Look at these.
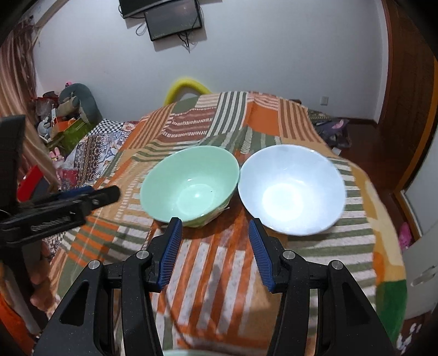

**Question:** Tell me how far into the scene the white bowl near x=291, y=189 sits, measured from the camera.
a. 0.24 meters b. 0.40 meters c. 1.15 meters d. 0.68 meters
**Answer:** a

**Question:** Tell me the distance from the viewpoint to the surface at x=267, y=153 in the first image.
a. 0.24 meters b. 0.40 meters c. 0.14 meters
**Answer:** a

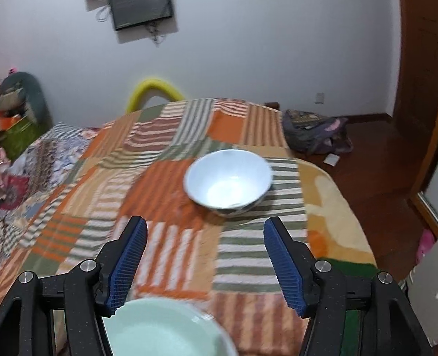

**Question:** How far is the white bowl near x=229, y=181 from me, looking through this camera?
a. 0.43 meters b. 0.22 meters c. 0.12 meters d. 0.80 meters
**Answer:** a

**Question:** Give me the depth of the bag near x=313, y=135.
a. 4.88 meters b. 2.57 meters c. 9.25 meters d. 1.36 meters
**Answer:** d

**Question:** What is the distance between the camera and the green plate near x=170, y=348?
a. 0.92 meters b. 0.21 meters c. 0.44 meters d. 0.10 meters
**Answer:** b

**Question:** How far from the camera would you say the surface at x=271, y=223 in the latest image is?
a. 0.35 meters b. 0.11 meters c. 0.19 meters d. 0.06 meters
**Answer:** b

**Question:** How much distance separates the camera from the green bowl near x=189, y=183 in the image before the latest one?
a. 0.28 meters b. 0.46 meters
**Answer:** a

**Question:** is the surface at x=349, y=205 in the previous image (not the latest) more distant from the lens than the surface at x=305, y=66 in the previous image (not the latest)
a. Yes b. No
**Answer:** b

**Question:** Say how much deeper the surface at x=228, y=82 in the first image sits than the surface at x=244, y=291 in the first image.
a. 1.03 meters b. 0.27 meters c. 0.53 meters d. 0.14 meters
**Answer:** a

